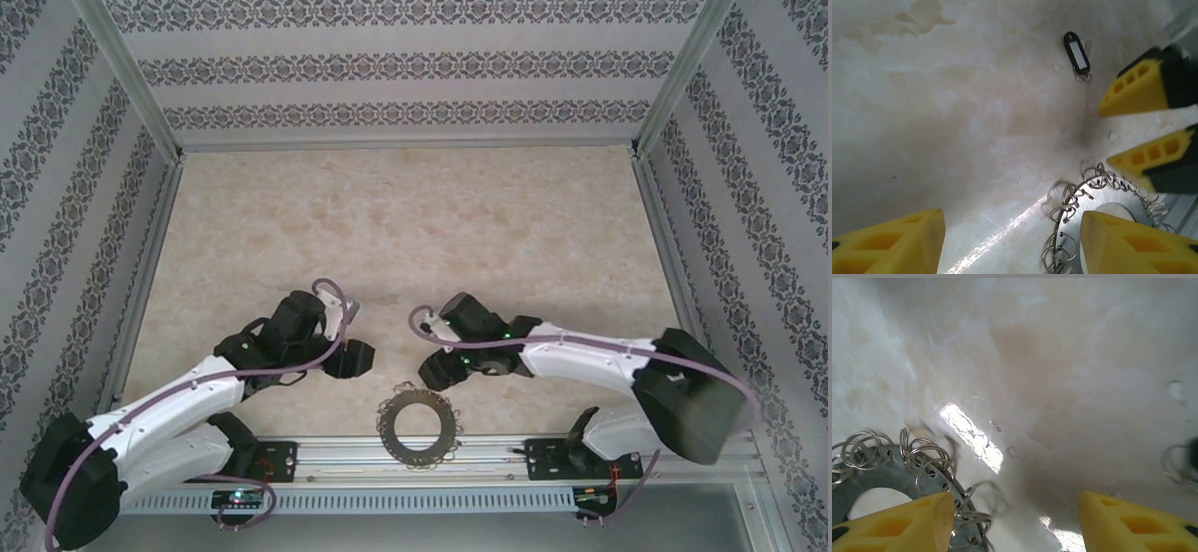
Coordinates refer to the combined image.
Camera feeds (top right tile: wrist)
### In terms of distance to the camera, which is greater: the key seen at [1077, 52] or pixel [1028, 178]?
the key seen at [1077, 52]

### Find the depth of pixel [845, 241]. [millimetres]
66 millimetres

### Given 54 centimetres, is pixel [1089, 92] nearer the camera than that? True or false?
true

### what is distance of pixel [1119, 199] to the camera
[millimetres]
235 millimetres

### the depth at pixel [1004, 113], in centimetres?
19.3 centimetres

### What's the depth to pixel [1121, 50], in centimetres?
28.1 centimetres

